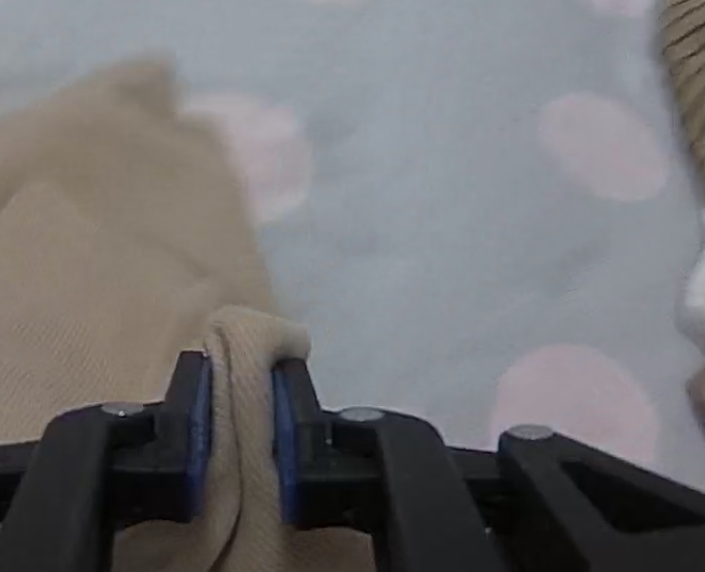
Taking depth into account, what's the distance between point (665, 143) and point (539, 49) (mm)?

85 mm

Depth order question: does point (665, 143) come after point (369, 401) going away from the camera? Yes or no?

yes

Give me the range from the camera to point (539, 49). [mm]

397 mm

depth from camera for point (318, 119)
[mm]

338 mm

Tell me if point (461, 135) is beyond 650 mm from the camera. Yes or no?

no

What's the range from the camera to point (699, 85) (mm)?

389 mm

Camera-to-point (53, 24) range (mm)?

334 mm

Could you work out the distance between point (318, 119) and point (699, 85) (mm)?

217 mm

